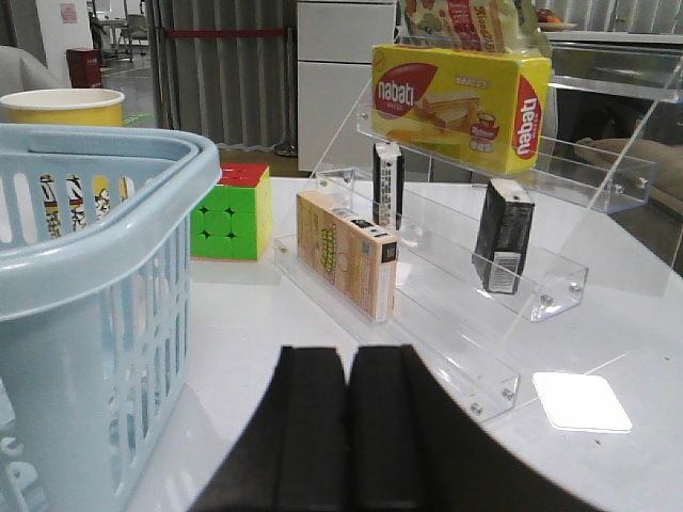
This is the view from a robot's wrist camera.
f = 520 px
The yellow nabati box near (459,91) is how far from the camera?
453 mm.
Do you have the colour cube in sight?
Yes.
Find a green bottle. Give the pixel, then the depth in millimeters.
I can't tell, because I don't see any green bottle.
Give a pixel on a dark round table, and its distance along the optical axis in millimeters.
I'd need a view that shows the dark round table, and this one doesn't.
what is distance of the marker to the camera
I can't find the marker in this picture.
Is the spot at pixel (30,301) in front of the basket near (96,309), as seen from the camera?
Yes.
is the spot at pixel (597,381) closer than 200 mm to the camera
No.
